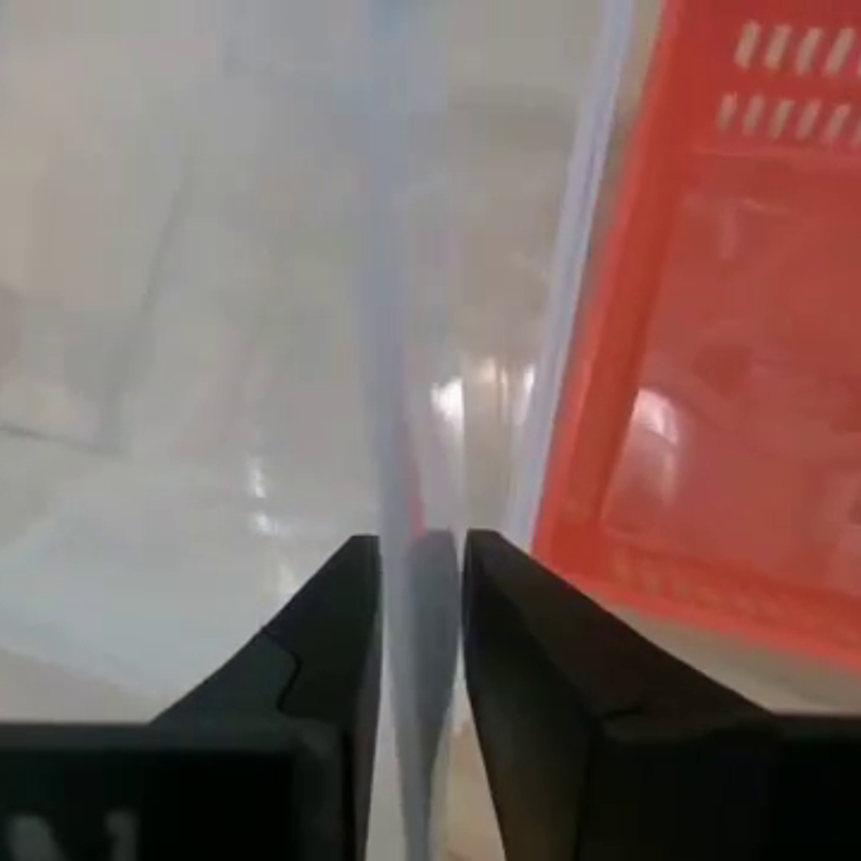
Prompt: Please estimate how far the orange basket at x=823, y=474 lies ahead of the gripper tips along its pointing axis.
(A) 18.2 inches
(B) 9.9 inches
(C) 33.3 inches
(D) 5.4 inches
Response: D

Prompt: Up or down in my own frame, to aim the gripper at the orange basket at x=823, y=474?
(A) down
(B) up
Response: A

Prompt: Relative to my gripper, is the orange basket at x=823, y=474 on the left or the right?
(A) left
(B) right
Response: B

